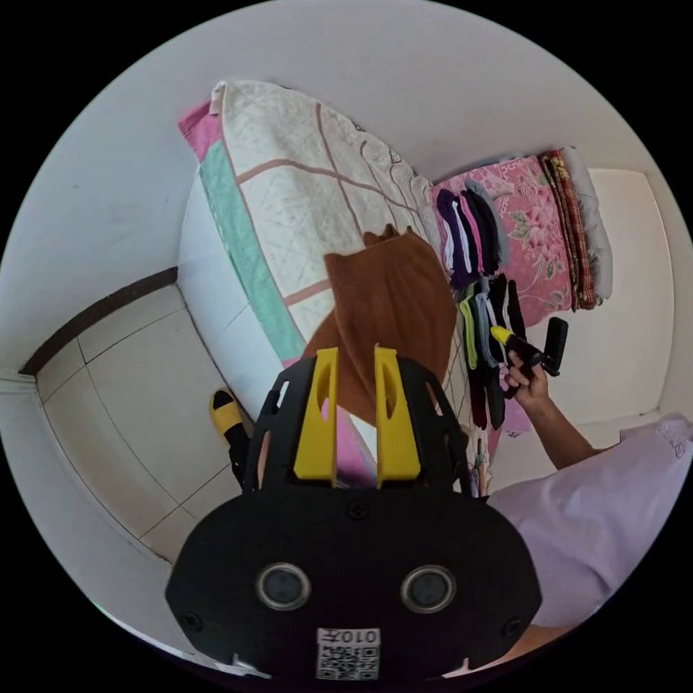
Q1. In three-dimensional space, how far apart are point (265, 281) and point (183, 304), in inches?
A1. 37.1 inches

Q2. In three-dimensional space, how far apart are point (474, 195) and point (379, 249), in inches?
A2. 27.1 inches

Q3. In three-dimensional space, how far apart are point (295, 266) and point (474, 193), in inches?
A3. 34.9 inches

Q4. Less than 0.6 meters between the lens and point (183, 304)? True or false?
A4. false

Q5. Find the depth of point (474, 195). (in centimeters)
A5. 62.4 centimeters

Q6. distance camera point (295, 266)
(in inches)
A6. 12.1 inches

